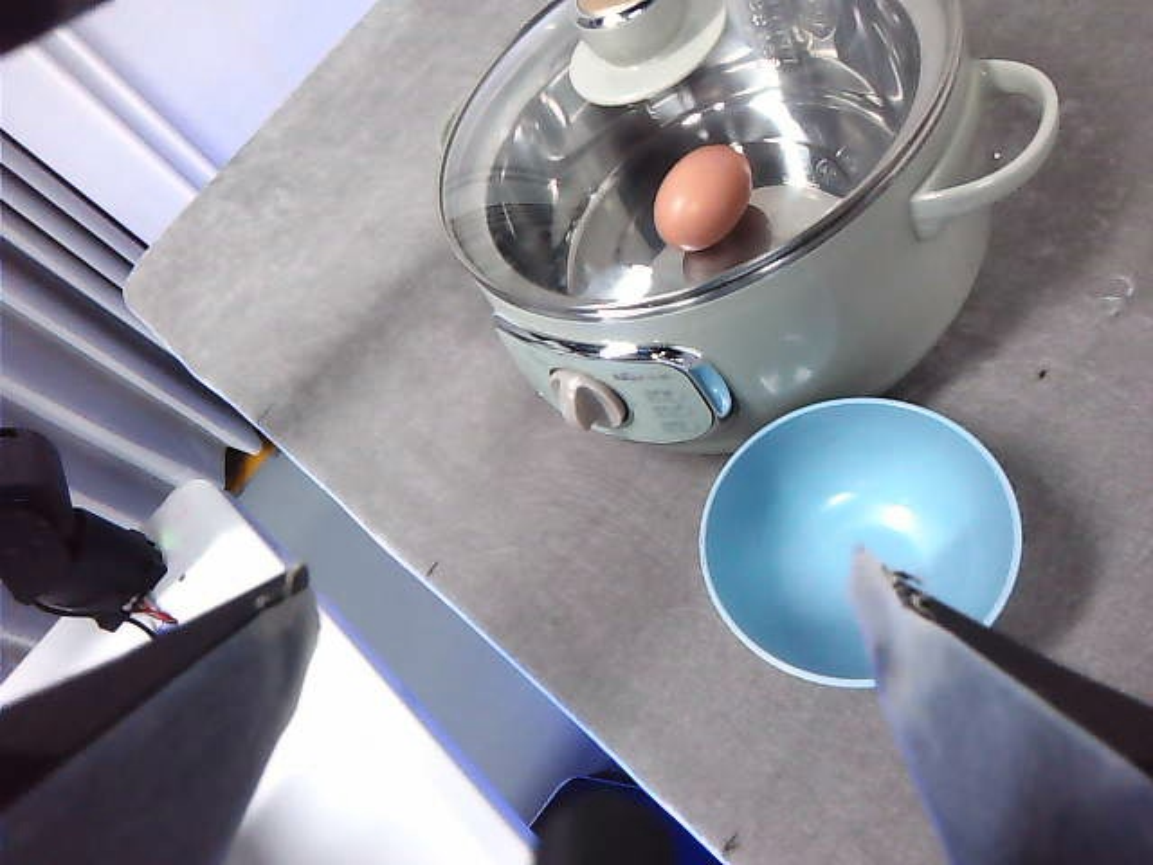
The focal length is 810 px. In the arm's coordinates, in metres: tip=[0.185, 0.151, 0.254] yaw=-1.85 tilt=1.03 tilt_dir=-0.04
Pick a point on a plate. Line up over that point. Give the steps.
Plate: at (793, 523)
Going straight down, the gripper lands at: (818, 833)
Error right in the image: about 0.012 m, after correcting for the viewing angle (in raw pixels, the point is left of the landing spot)
Error up in the image: about 0.125 m
Image right, in the arm's axes = (cos(yaw), sin(yaw)) = (cos(-1.85), sin(-1.85)) = (-0.276, -0.961)
Image up, in the arm's axes = (-sin(yaw), cos(yaw)) = (0.961, -0.276)
Move = error right * image right + error up * image up = 0.012 * (-0.276, -0.961) + 0.125 * (0.961, -0.276) = (0.117, -0.046) m
Goal = tip + move = (0.185, 0.151) + (0.117, -0.046) = (0.302, 0.105) m
Distance to move = sqrt(0.117^2 + (-0.046)^2) = 0.126 m
Lined up to begin with (within 0.02 m)? 0.126 >= 0.02, so no
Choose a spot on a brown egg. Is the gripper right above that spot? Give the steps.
Brown egg: at (703, 197)
Going straight down, the gripper lands at: (818, 833)
Error right in the image: about 0.003 m
Error up in the image: about 0.263 m
Image right, in the arm's axes = (cos(yaw), sin(yaw)) = (cos(-1.85), sin(-1.85)) = (-0.276, -0.961)
Image up, in the arm's axes = (-sin(yaw), cos(yaw)) = (0.961, -0.276)
Move = error right * image right + error up * image up = 0.003 * (-0.276, -0.961) + 0.263 * (0.961, -0.276) = (0.252, -0.075) m
Goal = tip + move = (0.185, 0.151) + (0.252, -0.075) = (0.437, 0.076) m
Distance to move = sqrt(0.252^2 + (-0.075)^2) = 0.263 m
Lined up (within 0.02 m)? 0.263 >= 0.02, so no
